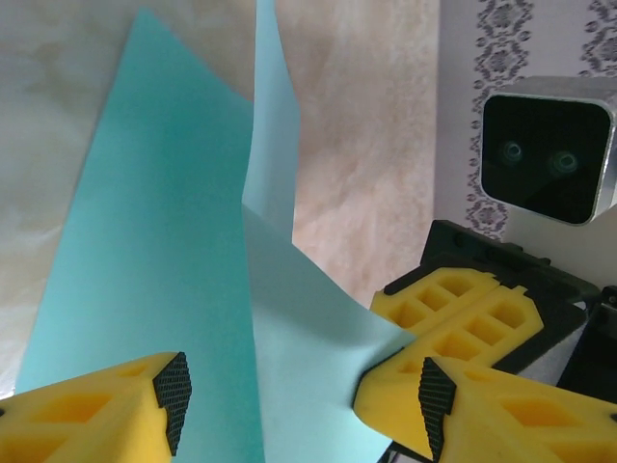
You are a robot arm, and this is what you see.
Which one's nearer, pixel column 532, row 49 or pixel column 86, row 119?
pixel column 86, row 119
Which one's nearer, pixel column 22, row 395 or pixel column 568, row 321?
pixel column 22, row 395
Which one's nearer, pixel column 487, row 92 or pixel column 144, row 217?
pixel column 144, row 217
